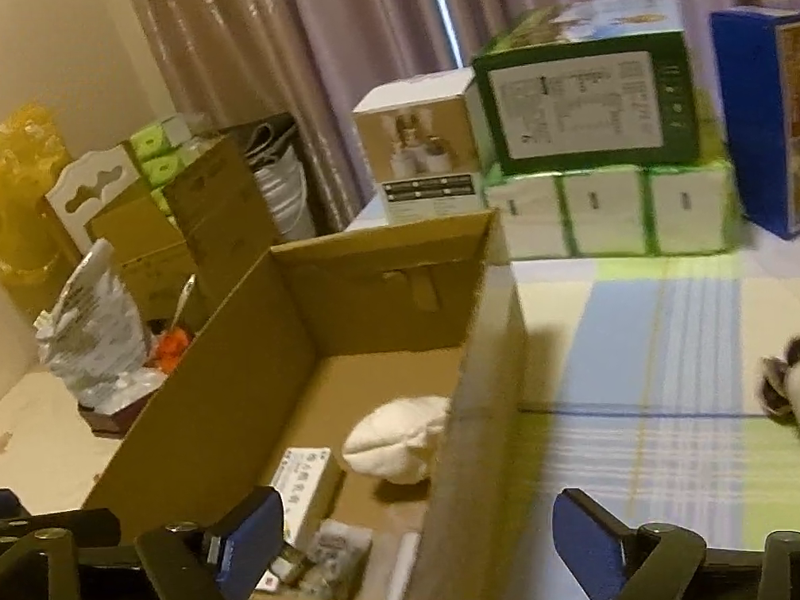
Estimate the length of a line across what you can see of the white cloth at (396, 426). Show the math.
Physical size ~ 6.0 cm
Edge pixels: (383, 479), (405, 397)
Apparent size = sqrt((405 - 383)**2 + (479 - 397)**2) = 85 px
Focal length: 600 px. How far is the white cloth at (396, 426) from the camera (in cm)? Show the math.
Depth = focal length * physical size / apparent size = 600 * 6.0 / 85 = 42.4 cm
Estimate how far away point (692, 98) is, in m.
0.457
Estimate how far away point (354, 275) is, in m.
0.519
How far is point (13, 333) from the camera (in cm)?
149.9
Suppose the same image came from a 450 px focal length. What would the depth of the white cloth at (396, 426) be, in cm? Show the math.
Depth = focal length * physical size / apparent size = 450 * 6.0 / 85 = 31.8 cm
